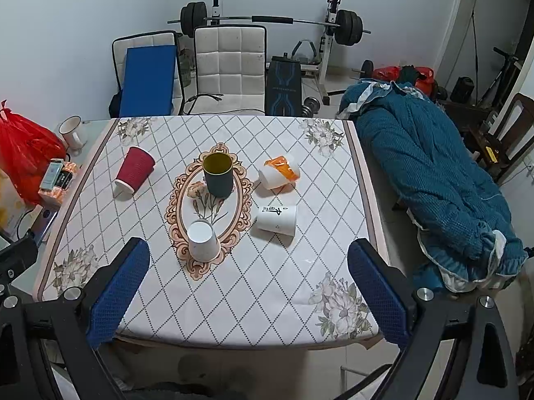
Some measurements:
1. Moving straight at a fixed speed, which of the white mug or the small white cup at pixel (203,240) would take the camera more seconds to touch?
The white mug.
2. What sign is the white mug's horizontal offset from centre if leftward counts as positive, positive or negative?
Positive.
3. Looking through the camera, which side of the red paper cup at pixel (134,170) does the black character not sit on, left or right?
Left.
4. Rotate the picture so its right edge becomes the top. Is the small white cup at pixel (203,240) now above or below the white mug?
Above.
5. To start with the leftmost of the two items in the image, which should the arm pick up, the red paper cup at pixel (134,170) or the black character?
The red paper cup.
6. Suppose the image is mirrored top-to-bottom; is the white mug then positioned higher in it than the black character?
No.
